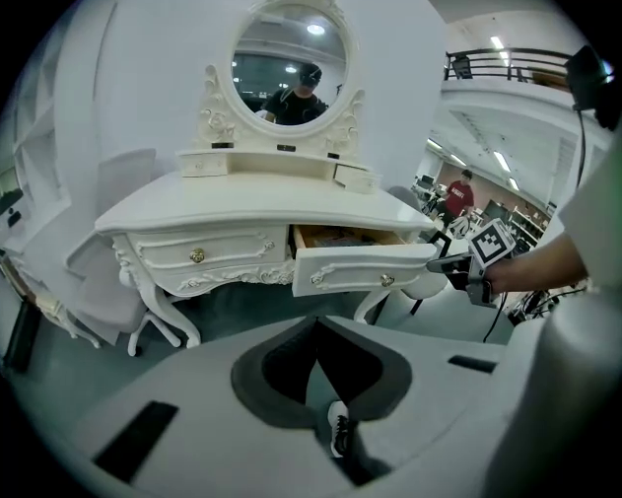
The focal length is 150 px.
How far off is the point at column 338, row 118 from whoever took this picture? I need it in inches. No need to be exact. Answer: It's 19 inches away.
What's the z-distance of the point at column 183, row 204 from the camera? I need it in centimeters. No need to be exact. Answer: Its depth is about 25 centimeters.
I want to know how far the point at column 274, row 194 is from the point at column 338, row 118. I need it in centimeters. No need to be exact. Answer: Close to 47 centimeters.
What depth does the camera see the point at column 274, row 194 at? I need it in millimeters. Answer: It's 348 millimeters away.
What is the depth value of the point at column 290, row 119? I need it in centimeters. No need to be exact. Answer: Around 48 centimeters.
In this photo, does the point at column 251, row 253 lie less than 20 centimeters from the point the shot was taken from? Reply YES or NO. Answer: NO.
